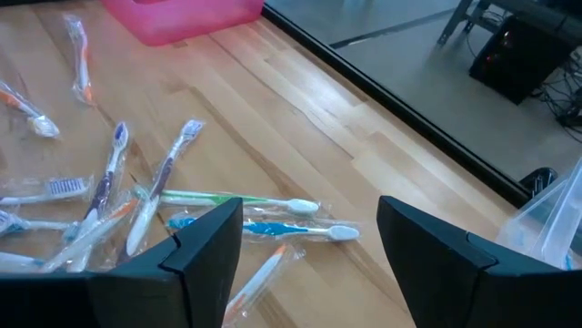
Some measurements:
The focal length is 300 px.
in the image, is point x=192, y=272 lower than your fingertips Yes.
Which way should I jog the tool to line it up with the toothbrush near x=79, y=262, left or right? Left, no doubt.
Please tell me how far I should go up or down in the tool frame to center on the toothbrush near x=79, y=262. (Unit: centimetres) Move the gripper 9.3 cm down.
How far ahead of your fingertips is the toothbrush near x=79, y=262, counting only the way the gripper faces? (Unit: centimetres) About 8.4 cm.
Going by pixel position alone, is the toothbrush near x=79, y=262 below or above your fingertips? The toothbrush near x=79, y=262 appears below the fingertips in the image.
